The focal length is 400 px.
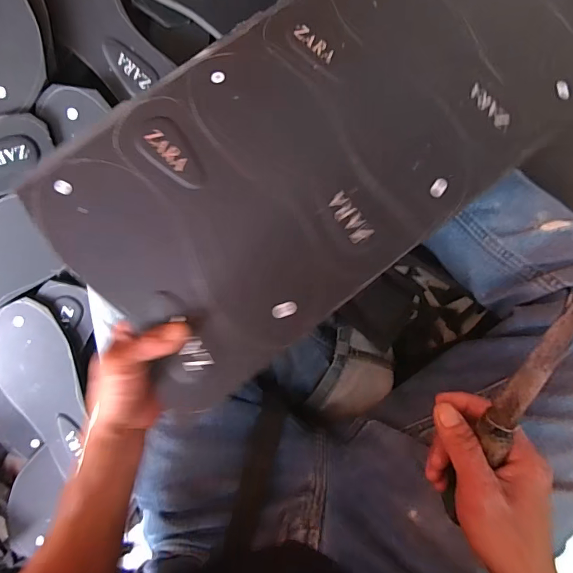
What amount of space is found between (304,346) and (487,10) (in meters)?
0.393

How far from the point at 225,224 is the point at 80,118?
24.0 cm

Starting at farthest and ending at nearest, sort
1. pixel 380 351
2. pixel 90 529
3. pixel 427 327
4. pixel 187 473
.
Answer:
pixel 427 327 > pixel 380 351 > pixel 187 473 > pixel 90 529

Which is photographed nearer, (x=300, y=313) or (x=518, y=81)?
(x=300, y=313)

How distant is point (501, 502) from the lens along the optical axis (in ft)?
0.965

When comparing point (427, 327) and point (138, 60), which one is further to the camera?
point (427, 327)

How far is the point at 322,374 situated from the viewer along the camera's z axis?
18.63 inches

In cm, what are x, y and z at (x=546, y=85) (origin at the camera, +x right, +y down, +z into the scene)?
(24.5, -19.5, 39.0)

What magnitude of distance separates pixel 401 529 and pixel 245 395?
177 millimetres

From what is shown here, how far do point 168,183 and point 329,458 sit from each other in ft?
0.995

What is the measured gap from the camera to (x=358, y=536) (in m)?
0.390

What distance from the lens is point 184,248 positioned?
33.1 centimetres

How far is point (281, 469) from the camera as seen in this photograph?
0.407m

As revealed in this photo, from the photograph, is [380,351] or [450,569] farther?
[380,351]

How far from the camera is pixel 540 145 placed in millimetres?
385

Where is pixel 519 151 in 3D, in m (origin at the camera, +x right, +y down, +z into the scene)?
(0.209, -0.126, 0.376)

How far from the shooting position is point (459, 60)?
38.0cm

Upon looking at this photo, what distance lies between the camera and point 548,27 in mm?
395

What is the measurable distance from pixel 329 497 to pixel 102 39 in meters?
0.532

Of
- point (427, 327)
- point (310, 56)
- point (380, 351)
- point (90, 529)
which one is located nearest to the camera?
point (90, 529)

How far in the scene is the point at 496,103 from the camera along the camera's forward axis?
0.376 meters

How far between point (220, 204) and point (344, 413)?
287 mm

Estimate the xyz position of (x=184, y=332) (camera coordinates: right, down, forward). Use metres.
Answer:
(-0.084, 0.035, 0.318)
